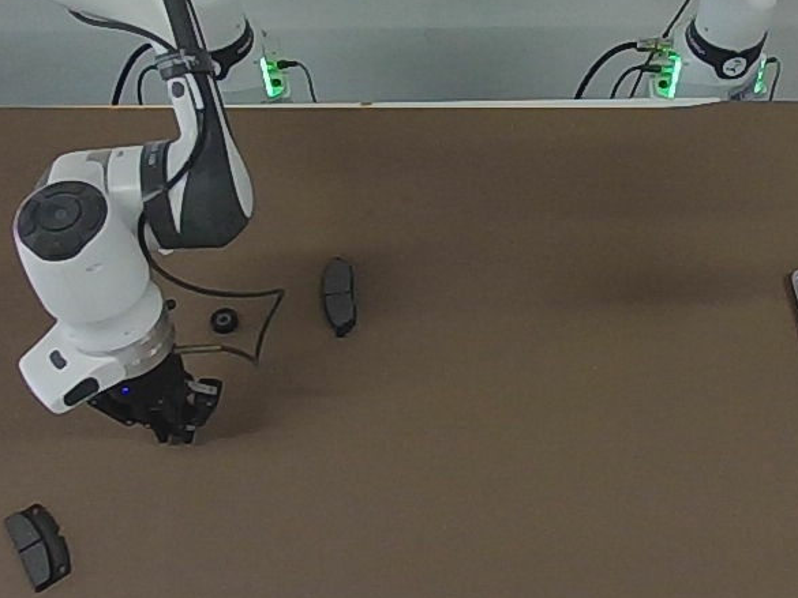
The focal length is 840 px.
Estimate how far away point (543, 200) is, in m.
1.143
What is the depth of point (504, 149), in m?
1.201
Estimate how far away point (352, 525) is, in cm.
87.7
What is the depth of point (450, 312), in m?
1.034
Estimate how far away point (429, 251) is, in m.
1.092
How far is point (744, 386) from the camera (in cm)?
98.2
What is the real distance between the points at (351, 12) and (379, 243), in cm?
93.7
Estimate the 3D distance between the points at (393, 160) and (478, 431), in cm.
43.0
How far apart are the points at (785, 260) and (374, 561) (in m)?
0.631
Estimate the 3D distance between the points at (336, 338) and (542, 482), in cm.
30.1
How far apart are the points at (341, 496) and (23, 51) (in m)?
1.529
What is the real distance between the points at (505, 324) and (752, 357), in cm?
29.8
